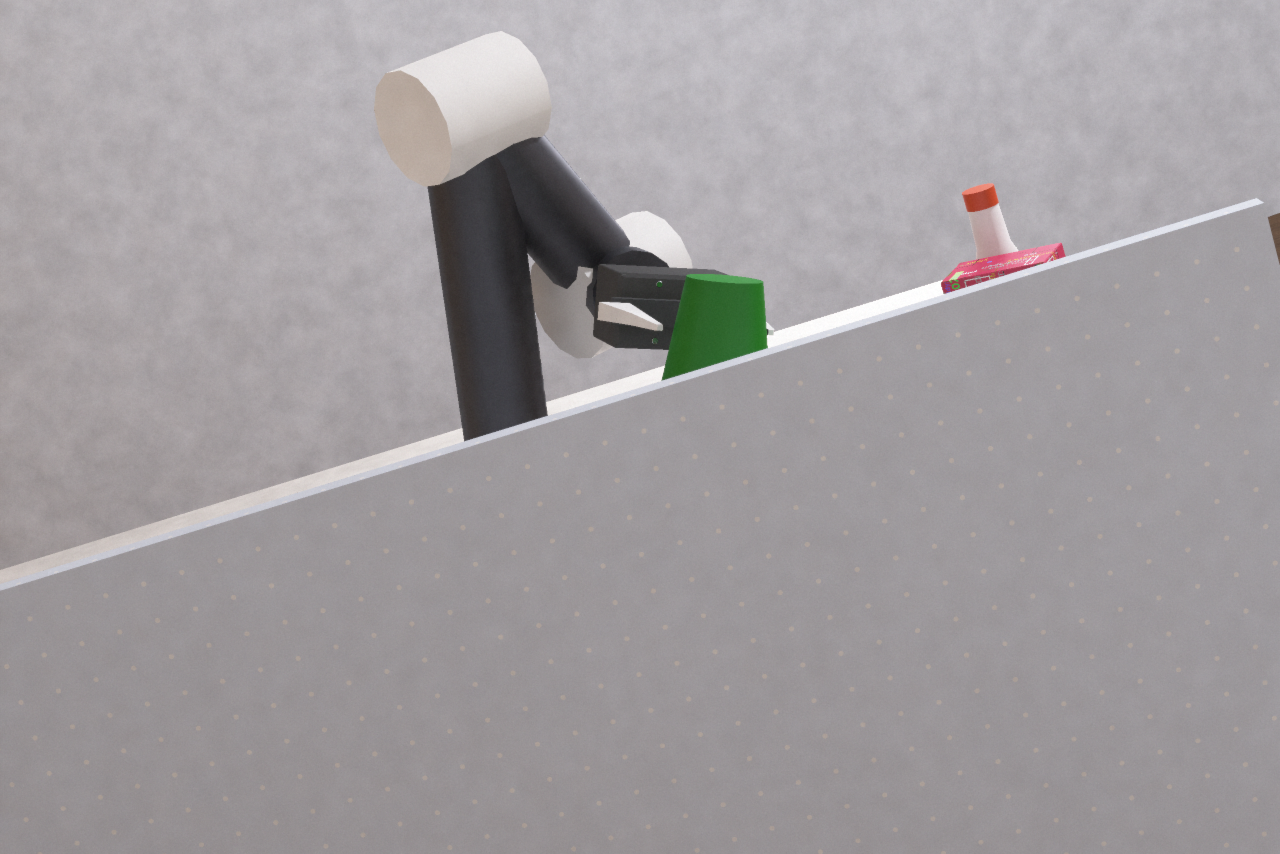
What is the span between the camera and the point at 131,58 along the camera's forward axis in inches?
196.93

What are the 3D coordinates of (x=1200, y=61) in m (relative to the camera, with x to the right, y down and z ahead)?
(1.184, -0.772, 5.322)

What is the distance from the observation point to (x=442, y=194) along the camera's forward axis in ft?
6.521

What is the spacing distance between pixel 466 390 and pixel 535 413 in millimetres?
61

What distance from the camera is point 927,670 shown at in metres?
1.800

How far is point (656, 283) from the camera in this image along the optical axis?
6.351 feet

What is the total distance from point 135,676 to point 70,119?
11.161 ft

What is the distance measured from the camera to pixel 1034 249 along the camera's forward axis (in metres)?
2.254

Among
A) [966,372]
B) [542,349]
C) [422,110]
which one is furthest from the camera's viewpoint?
[542,349]

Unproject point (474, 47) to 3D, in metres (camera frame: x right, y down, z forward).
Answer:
(-0.129, -0.296, 1.968)

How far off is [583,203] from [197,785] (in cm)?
56.4

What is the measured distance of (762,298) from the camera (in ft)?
6.013

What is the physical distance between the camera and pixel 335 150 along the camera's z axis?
509.8 cm

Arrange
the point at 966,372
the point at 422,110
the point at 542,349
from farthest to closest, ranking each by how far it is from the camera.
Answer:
the point at 542,349, the point at 422,110, the point at 966,372

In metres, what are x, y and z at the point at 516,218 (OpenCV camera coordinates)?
(-0.099, -0.166, 2.011)

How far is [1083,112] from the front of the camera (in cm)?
530.8

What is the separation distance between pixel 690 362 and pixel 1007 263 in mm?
515

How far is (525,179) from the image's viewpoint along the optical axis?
199.5cm

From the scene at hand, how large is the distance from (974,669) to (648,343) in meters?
0.362

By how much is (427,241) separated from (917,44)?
3.590ft

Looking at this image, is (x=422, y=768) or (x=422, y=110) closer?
(x=422, y=768)

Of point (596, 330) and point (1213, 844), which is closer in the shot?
point (1213, 844)

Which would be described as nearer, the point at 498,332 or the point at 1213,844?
the point at 1213,844
